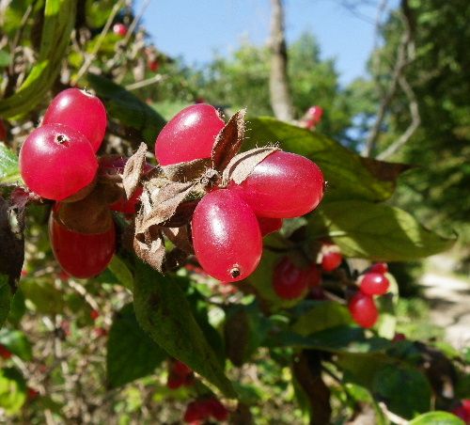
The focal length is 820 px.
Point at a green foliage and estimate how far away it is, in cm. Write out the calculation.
Location: (175, 324)
Endpoints: (135, 265), (228, 396)
Size in pixels = √((228 - 135)² + (396 - 265)²) = 161 px
Real size ≈ 2.6 cm
Distance from the camera = focal length · real size / size in pixels = 820 · 2.6 / 161 = 13.2 cm
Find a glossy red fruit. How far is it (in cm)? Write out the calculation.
Location: (226, 236)
Endpoints: (215, 190), (236, 280)
Size in pixels = √((236 - 215)² + (280 - 190)²) = 92 px
Real size ≈ 1.2 cm
Distance from the camera = focal length · real size / size in pixels = 820 · 1.2 / 92 = 10.7 cm
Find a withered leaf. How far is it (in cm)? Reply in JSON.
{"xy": [228, 141], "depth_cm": 11.0}
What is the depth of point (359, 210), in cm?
18.2
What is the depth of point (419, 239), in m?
0.183
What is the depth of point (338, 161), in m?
0.167
